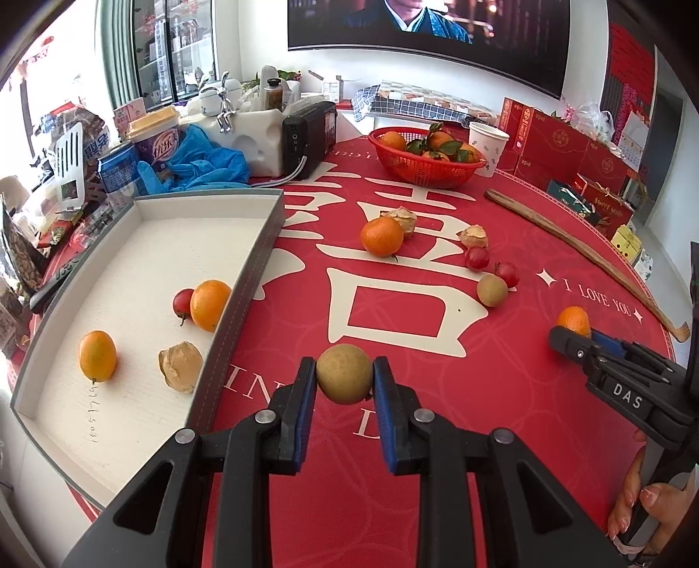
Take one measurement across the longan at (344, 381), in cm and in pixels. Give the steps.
True span: about 2.6 cm
Opposite edges: (344, 343), (344, 405)
Apparent span = 405 - 343 = 62 px
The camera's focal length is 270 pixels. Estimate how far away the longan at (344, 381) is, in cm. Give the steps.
Distance from the camera = focal length * true span / apparent span = 270 * 2.6 / 62 = 11.3 cm
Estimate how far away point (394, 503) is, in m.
0.111
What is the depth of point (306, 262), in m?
0.225
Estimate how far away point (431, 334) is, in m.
0.181
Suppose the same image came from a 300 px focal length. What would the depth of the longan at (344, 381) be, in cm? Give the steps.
Distance from the camera = focal length * true span / apparent span = 300 * 2.6 / 62 = 12.6 cm
